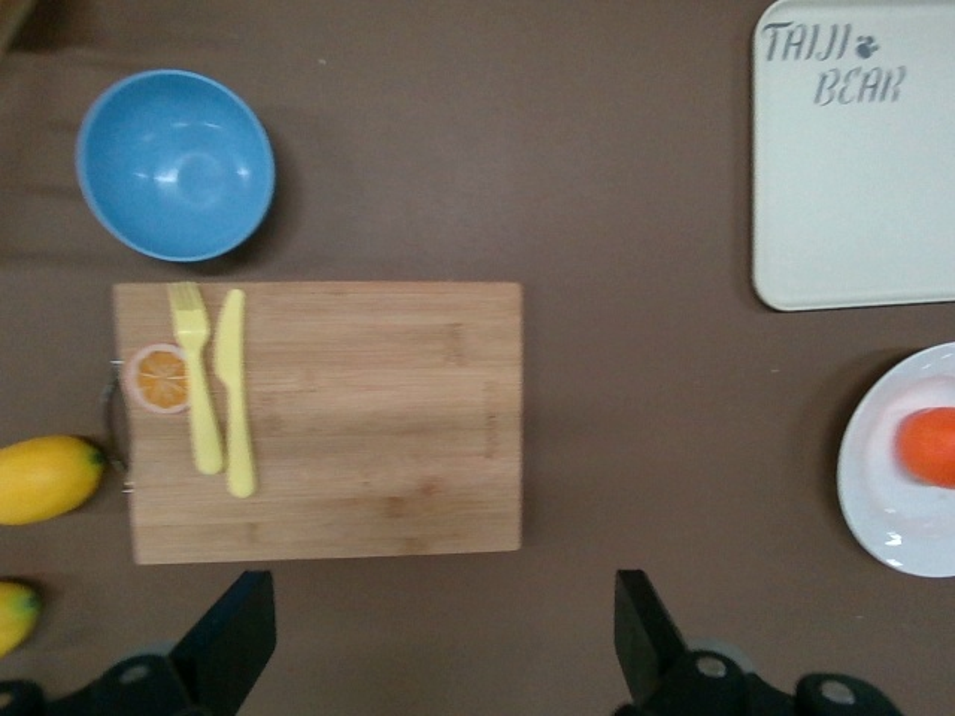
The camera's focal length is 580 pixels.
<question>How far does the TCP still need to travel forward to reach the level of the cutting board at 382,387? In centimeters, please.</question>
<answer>32.7 cm</answer>
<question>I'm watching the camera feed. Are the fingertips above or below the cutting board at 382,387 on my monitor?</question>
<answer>below</answer>
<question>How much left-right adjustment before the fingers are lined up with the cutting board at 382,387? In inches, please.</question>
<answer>2.9 in left</answer>
